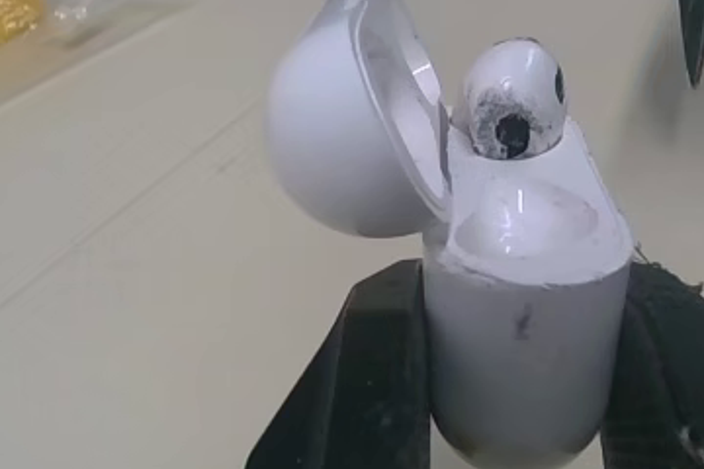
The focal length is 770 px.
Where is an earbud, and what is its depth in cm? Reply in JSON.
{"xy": [513, 108], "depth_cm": 8.0}
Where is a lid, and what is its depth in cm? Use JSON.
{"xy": [356, 116], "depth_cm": 6.9}
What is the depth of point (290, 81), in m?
0.072
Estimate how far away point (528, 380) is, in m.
0.074
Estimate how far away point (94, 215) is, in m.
0.324
